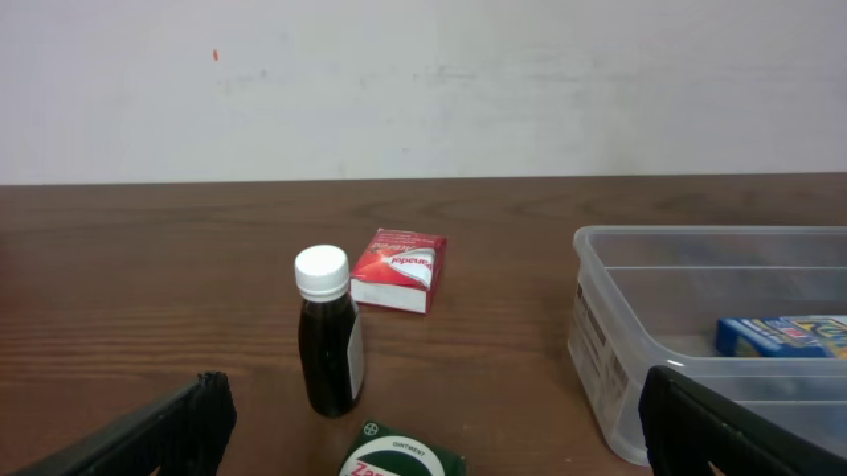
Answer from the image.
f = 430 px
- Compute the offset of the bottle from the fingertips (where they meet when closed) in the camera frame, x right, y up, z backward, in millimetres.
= [-55, -16, -154]
